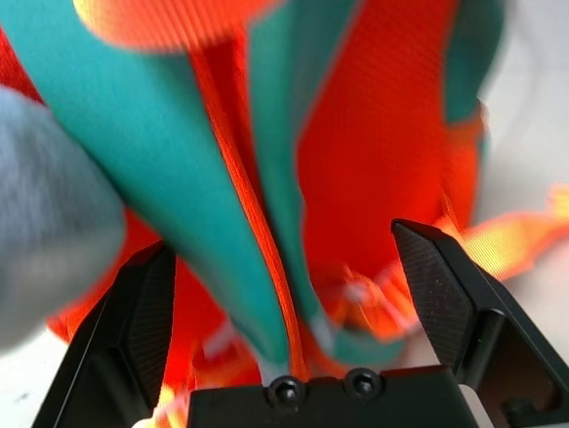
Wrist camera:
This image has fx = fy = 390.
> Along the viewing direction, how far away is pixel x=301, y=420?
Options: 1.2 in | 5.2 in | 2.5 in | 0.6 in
2.5 in
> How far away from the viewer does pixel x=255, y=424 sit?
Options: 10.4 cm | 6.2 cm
6.2 cm
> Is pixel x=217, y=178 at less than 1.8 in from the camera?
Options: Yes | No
No
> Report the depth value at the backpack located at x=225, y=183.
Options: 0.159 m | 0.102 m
0.102 m
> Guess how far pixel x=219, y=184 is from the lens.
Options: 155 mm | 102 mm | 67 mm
102 mm
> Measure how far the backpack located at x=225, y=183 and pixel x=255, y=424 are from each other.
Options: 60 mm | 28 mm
60 mm
